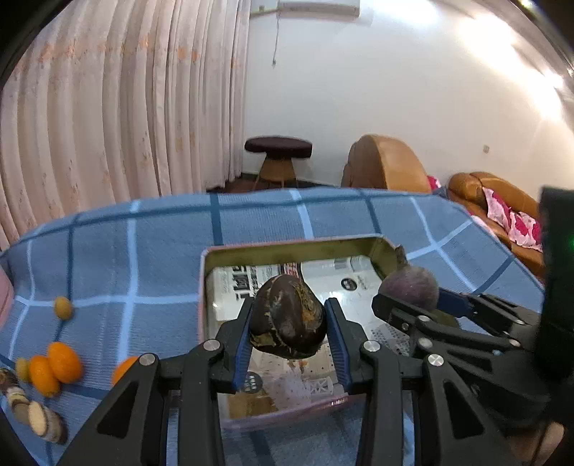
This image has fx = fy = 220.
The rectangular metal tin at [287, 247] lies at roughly 21.8 centimeters from the camera.
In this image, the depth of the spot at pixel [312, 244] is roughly 22.4 centimeters.
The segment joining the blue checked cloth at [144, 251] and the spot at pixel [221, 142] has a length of 193.7 centimeters.
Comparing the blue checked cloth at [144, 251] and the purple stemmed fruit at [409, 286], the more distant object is the blue checked cloth.
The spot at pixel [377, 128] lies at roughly 195.3 centimeters from the camera.
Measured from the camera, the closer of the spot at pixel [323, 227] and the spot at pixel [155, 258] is the spot at pixel [155, 258].
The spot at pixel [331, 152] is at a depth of 223.3 centimeters.
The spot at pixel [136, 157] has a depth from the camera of 94.0 centimeters.
